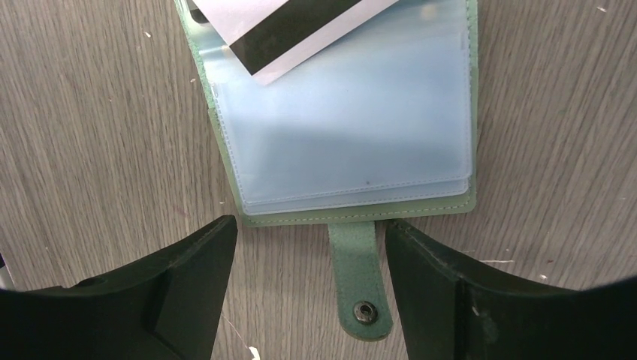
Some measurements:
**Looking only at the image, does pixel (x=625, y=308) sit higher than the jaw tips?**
No.

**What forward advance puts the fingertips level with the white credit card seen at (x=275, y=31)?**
About 3 centimetres along the axis.

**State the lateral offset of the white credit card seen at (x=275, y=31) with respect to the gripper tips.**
1 centimetre to the left, more or less.

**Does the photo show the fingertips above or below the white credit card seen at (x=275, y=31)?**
In the photo, the fingertips are below the white credit card seen at (x=275, y=31).

